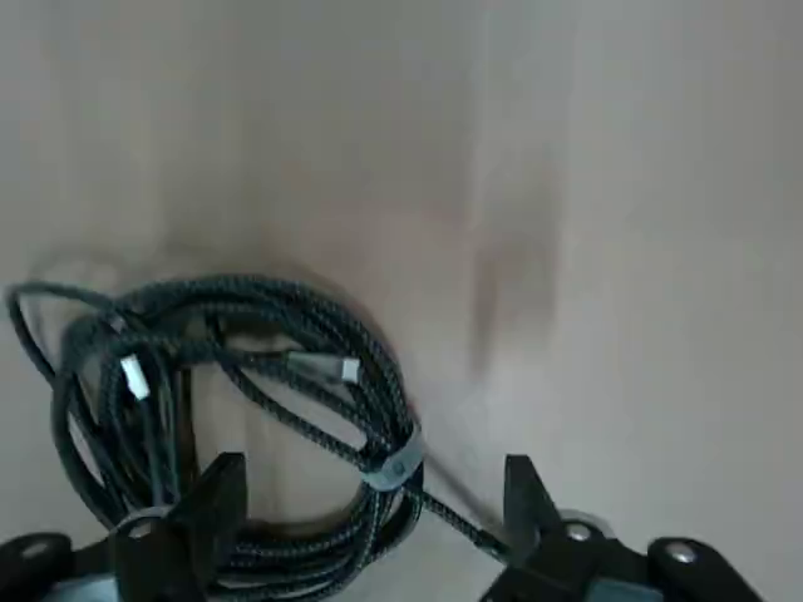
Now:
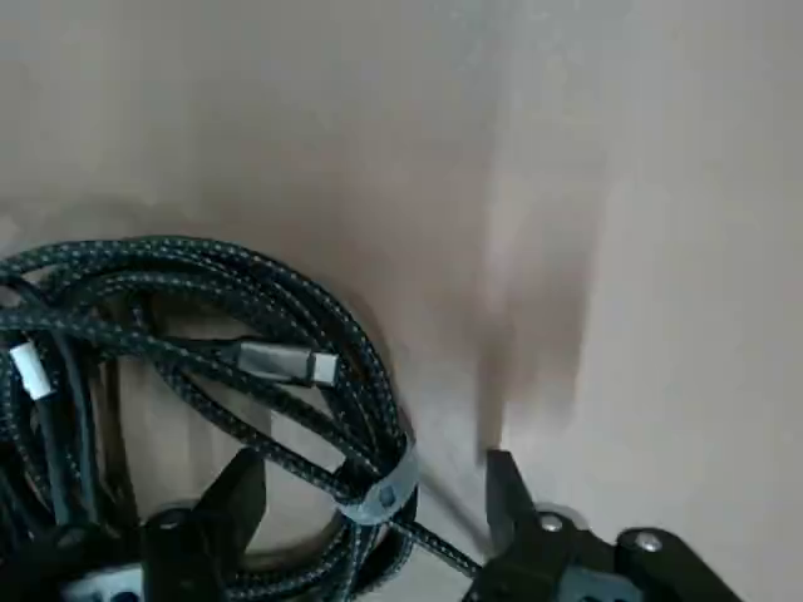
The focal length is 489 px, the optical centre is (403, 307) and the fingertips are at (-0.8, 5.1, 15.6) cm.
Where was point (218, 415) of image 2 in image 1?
[270, 406]
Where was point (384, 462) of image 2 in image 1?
[396, 441]
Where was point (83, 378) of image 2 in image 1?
[171, 380]
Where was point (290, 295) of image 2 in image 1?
[322, 317]
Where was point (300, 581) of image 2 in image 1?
[333, 541]
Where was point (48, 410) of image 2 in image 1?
[148, 406]
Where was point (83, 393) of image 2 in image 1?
[171, 391]
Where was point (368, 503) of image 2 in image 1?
[384, 472]
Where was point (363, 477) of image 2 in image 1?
[380, 452]
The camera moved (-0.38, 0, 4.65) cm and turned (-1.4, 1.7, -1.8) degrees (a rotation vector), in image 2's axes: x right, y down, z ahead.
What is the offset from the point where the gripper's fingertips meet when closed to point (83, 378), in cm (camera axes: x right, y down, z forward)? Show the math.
Same point in image 1: (171, 380)
Lens distortion: small
With the camera's turn undone = (171, 380) rotated by (1.4, -1.7, 1.8) degrees = (152, 361)
Parallax in x = 152 − 83 = 69 px
Pixels from centre = 152 − 403 = -251 px
Depth = (focal length × move right − pixels from centre × move ahead) ÷ parallax = (489 × (-0.38) − (-251) × 4.65) ÷ 69 = (-185.82 − (-1167.15)) ÷ 69 = 981.33 ÷ 69 = 14.2 cm
Right of the camera = (x − centre x) × depth ÷ focal length = (83 − 403) × 14.2 ÷ 489 = -9.3 cm
Down from the camera = (y − centre y) × depth ÷ focal length = (378 − 307) × 14.2 ÷ 489 = 2.1 cm
From the fingertips = (right, down, depth) − fingertips = (-9.3, 2.1, 14.2) − (-0.8, 5.1, 15.6) = (-8.5, -3.0, -1.4) cm
Between the fingers? no
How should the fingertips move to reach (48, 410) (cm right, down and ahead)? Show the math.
Same point in image 1: (148, 406)
Lens distortion: small
With the camera's turn undone = (148, 406) rotated by (1.4, -1.7, 1.8) degrees = (128, 387)
Parallax in x = 128 − 48 = 80 px
Pixels from centre = 128 − 403 = -275 px
Depth = (focal length × move right − pixels from centre × move ahead) ÷ parallax = (489 × (-0.38) − (-275) × 4.65) ÷ 80 = (-185.82 − (-1278.75)) ÷ 80 = 1092.93 ÷ 80 = 13.7 cm
Right of the camera = (x − centre x) × depth ÷ focal length = (48 − 403) × 13.7 ÷ 489 = -9.9 cm
Down from the camera = (y − centre y) × depth ÷ focal length = (410 − 307) × 13.7 ÷ 489 = 2.9 cm
From the fingertips = (right, down, depth) − fingertips = (-9.9, 2.9, 13.7) − (-0.8, 5.1, 15.6) = (-9.1, -2.2, -1.9) cm
Between the fingers? no
